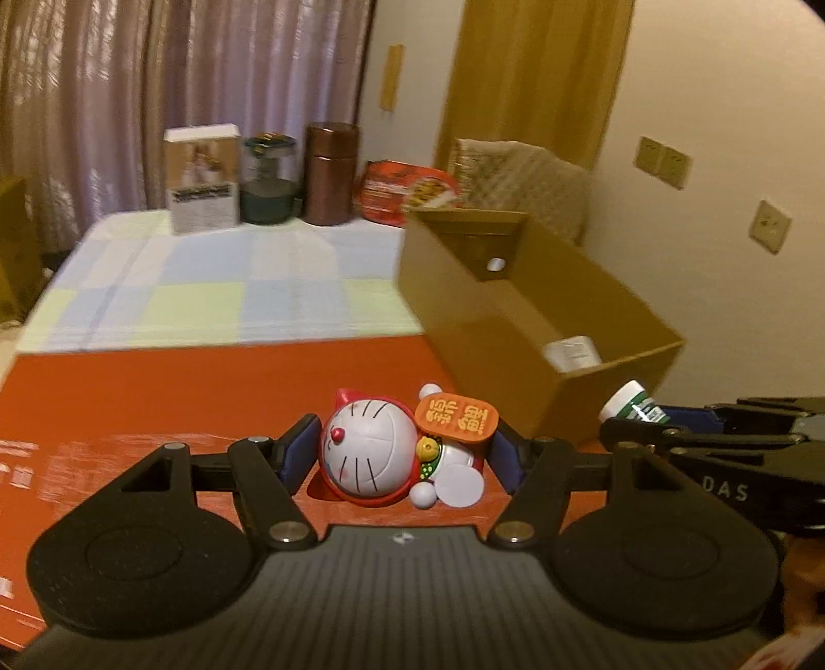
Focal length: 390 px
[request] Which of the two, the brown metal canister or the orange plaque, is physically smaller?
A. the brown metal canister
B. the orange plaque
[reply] B
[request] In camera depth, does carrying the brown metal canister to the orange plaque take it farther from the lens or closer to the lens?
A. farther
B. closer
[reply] B
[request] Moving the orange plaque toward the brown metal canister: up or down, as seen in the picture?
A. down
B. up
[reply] B
